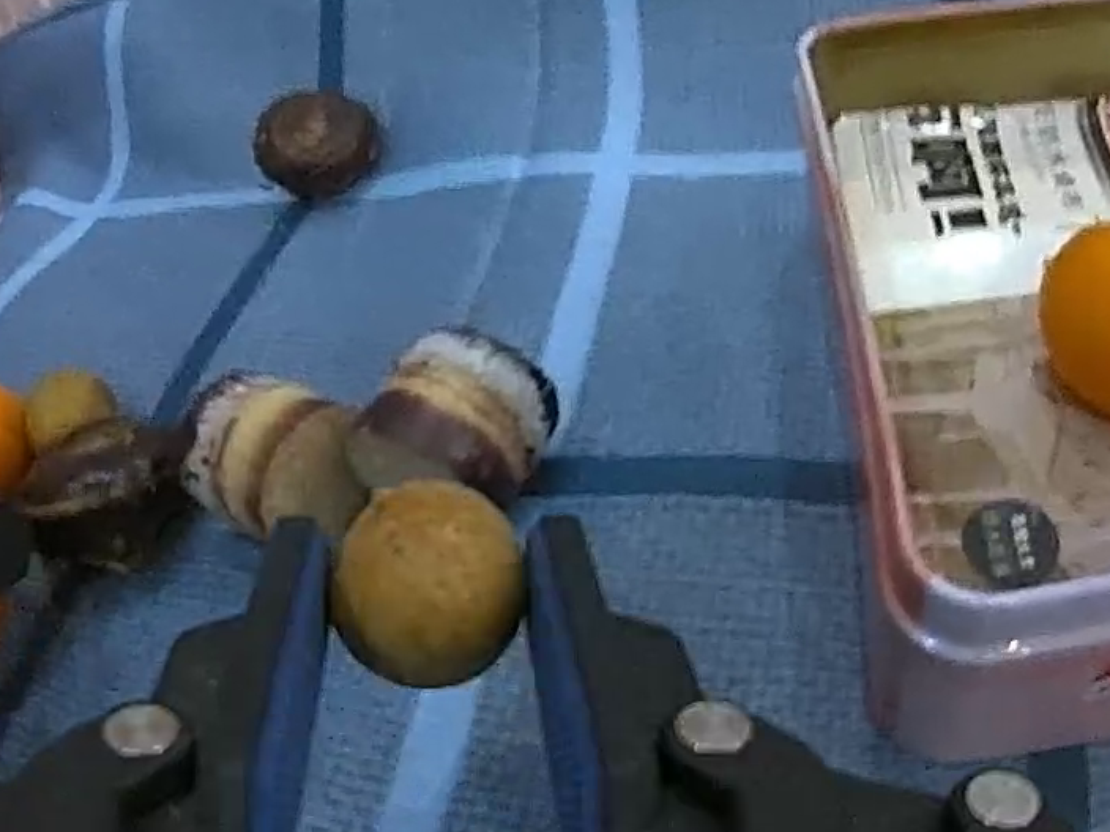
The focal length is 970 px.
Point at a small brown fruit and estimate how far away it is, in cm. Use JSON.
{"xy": [428, 579], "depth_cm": 10.6}
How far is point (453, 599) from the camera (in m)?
0.106
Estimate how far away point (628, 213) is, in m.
0.248
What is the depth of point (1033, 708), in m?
0.106
